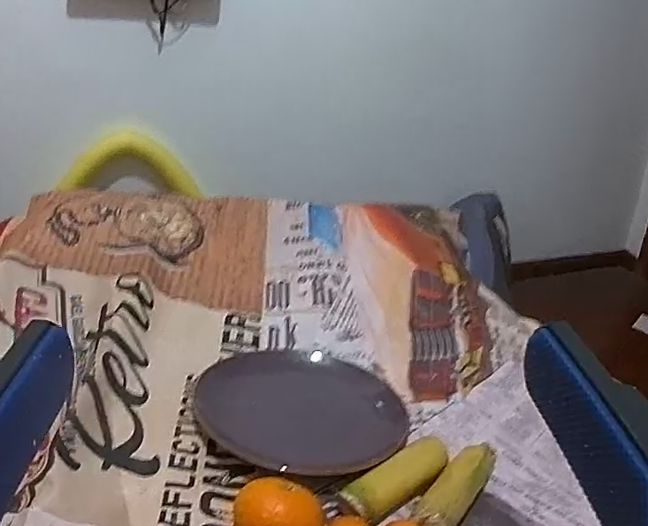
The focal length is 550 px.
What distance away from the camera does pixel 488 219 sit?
1.663 metres

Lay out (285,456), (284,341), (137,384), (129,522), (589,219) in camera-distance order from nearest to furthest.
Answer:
(129,522) < (285,456) < (137,384) < (284,341) < (589,219)

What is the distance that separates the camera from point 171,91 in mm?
1384

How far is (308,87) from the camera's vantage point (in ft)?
4.900

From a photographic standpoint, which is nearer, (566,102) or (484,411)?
(484,411)

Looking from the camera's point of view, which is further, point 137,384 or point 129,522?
point 137,384

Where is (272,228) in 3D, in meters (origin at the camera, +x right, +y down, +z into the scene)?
(-0.076, -0.051, 0.806)

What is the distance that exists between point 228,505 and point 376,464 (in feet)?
0.418

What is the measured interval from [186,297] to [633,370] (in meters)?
1.566

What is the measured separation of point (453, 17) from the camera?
1.524m

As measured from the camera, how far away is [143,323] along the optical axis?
0.561m

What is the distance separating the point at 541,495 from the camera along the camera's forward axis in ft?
1.377

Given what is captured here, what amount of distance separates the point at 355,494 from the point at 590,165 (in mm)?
1981

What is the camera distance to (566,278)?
2154 mm

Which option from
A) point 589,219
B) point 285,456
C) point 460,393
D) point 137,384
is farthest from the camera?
point 589,219

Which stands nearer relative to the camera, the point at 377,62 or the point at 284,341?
the point at 284,341

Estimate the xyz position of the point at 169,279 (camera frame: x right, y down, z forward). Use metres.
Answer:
(-0.189, 0.024, 0.652)

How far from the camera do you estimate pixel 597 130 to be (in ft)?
6.278

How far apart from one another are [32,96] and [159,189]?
0.449 m

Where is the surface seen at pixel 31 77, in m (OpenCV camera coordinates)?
(-0.787, -0.472, 1.242)

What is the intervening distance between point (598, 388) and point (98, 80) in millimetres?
1467

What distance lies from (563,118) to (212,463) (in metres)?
1.845

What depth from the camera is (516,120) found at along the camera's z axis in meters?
1.764
